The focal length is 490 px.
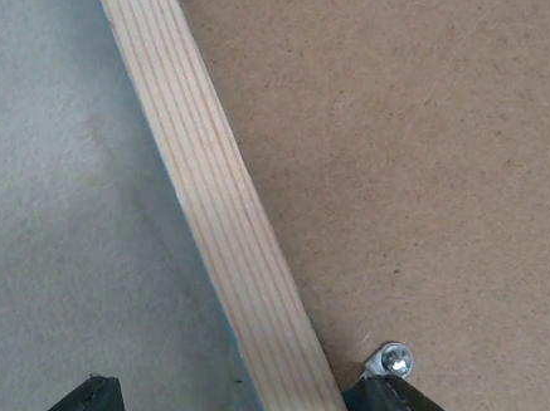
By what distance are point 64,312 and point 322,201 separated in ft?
0.21

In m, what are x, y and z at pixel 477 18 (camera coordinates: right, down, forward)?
(0.051, -0.047, 0.130)

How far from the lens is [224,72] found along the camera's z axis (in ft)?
0.39

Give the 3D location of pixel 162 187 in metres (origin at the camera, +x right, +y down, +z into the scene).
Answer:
(-0.026, -0.004, 0.112)

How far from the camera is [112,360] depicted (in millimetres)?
103

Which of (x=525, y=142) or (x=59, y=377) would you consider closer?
(x=59, y=377)

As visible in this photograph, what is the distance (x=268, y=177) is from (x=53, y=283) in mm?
54

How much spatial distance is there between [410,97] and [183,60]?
0.06 m

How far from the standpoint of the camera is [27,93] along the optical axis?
111mm

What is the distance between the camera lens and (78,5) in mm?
117

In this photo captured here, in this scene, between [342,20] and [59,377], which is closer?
[59,377]

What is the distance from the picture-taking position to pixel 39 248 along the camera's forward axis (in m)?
0.10

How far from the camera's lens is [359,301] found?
112 millimetres

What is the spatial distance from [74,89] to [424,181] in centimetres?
8.5

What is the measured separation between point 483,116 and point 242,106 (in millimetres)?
59

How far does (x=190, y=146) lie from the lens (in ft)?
0.33

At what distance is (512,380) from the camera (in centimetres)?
11.5

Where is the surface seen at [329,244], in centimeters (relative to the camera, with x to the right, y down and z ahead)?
(1.2, 0.9, 11.4)

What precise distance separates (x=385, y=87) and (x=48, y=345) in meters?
0.10

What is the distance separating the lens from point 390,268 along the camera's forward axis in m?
0.12
